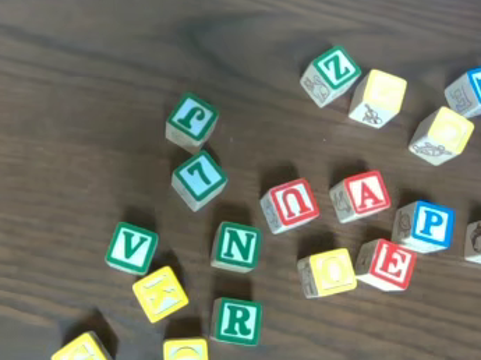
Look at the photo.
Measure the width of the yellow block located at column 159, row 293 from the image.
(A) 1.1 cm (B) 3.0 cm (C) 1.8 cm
(B)
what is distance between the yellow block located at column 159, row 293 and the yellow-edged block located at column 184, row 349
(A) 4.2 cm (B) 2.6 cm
(A)
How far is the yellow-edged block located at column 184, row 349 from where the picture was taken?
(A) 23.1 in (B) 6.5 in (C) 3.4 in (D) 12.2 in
(D)
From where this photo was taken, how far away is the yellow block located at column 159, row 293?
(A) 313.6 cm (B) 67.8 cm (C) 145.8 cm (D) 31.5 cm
(D)
